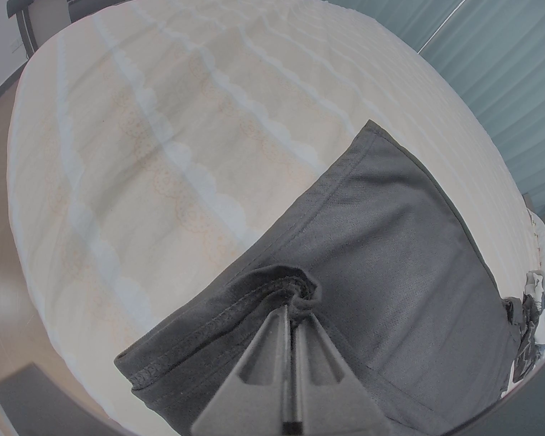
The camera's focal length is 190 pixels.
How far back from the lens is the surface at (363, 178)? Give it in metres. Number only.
0.148
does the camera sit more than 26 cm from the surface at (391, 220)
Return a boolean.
False
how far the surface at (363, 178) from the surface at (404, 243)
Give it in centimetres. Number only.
6.7
